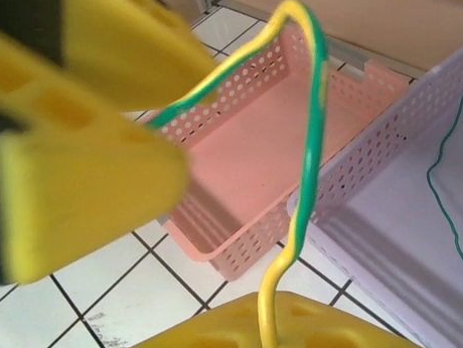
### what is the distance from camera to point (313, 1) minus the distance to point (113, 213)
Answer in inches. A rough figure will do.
around 21 inches

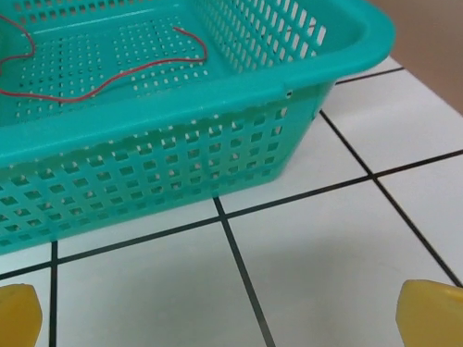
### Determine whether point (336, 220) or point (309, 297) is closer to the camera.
point (309, 297)

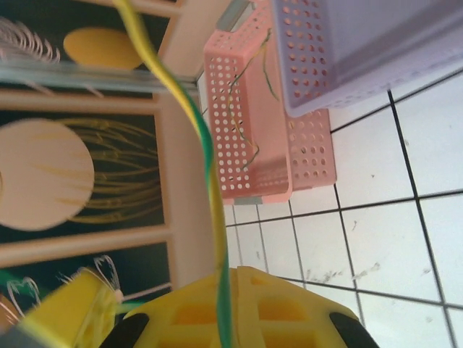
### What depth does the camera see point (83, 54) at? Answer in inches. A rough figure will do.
around 26 inches

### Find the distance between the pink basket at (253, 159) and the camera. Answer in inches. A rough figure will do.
around 21 inches

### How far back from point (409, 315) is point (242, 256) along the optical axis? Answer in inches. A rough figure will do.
around 12 inches

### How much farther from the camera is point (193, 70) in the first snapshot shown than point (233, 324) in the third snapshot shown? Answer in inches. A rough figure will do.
3 inches

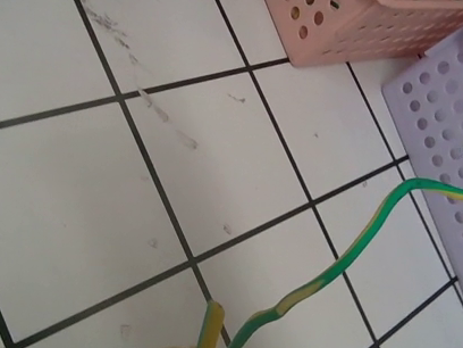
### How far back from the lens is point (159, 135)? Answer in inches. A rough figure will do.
around 10 inches

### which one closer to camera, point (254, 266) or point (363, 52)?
point (254, 266)

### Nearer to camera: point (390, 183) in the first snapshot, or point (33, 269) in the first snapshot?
point (33, 269) in the first snapshot

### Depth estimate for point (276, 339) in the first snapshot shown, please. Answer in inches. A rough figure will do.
around 3 inches

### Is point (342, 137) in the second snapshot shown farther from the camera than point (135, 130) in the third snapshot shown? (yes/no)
no

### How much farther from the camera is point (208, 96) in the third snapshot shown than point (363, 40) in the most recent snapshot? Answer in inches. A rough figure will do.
8 inches

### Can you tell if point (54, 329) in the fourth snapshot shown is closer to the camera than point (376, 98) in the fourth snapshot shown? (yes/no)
yes

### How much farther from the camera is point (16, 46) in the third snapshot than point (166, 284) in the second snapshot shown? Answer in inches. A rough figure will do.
17 inches

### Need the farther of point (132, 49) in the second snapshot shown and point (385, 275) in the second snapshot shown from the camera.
point (132, 49) in the second snapshot shown

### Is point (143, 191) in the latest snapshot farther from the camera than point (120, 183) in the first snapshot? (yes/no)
yes

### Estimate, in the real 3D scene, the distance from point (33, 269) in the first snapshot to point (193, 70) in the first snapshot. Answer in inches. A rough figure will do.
around 3 inches

